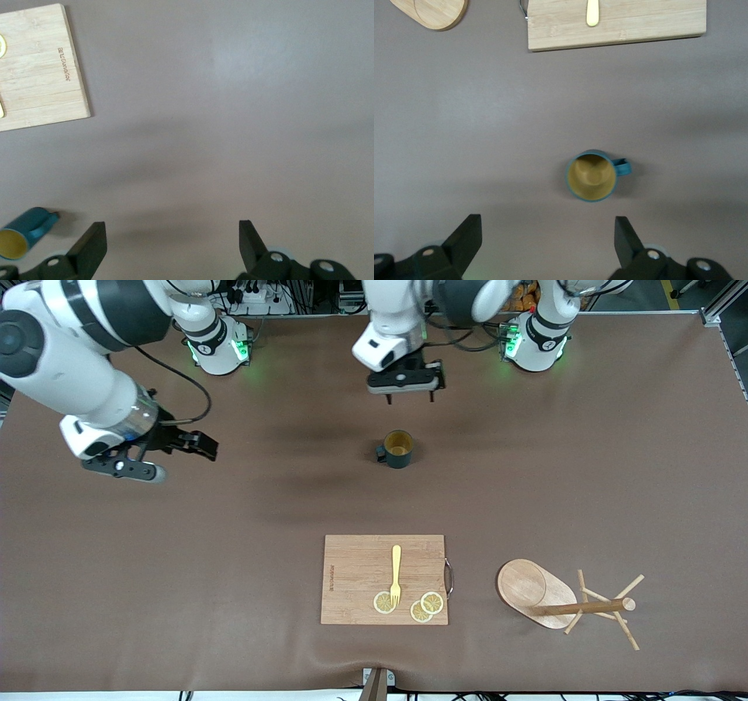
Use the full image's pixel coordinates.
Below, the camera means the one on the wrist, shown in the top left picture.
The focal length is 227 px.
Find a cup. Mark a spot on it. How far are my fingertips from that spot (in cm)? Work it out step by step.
Where the fingertips would meet: at (173, 223), depth ≈ 16.4 cm
Cup: at (23, 234), depth ≈ 48.7 cm
Ahead = object depth - fingertip depth = 48.7 - 16.4 = 32.3 cm
Right of the fingertips ≈ -34.7 cm
Down from the fingertips ≈ 14.4 cm
Total distance = √(ahead² + right² + down²) = √(32.3² + (-34.7)² + 14.4²) = 49.5 cm
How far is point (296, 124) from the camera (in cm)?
50.8
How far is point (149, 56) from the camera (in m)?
0.49
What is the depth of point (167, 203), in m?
0.56
